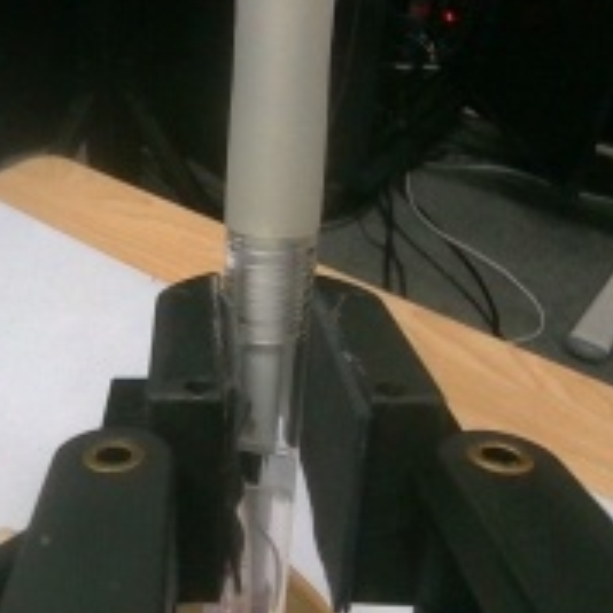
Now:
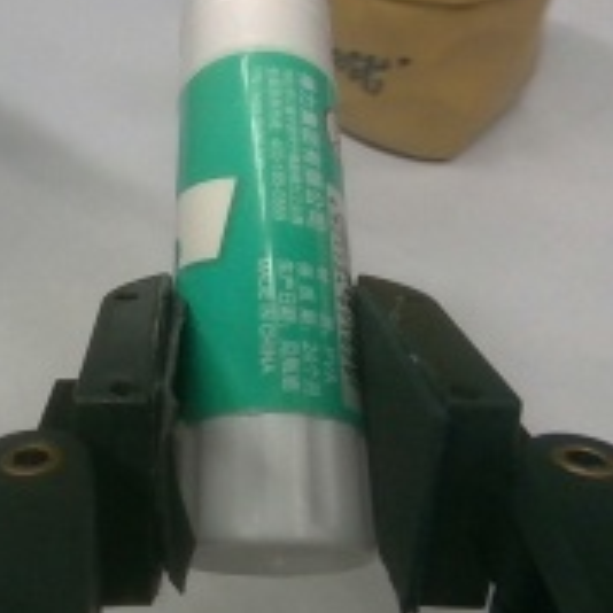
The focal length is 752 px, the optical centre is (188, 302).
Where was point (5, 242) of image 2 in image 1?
out of view
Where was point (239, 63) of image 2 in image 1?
moved
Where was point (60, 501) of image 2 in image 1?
on the gripper
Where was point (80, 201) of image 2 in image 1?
out of view
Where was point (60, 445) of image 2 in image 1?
on the gripper
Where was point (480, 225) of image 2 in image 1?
out of view
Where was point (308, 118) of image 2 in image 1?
moved
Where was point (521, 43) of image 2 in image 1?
out of view
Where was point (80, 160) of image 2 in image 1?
out of view
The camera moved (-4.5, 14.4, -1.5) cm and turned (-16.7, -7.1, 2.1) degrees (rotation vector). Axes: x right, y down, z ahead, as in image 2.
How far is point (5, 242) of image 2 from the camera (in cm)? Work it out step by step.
Same point in image 1: out of view, so can't triangulate
Depth by eye ~ 24.1 cm
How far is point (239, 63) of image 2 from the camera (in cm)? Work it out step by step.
Same point in image 1: it moved, so can't triangulate
Depth by eye ~ 9.7 cm
